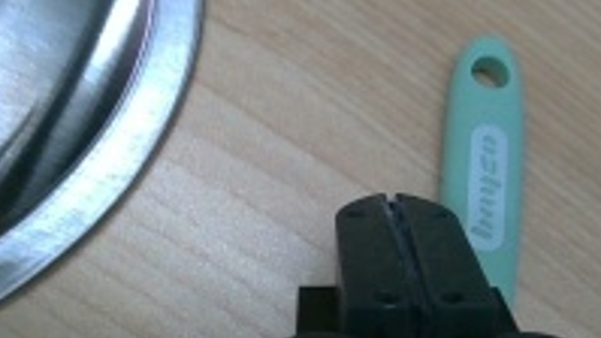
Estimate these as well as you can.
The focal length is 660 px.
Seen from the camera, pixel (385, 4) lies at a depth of 138 mm.
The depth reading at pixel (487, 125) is 123 mm.
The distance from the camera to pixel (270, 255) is 118 mm.
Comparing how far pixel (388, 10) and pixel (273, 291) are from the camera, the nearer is pixel (273, 291).
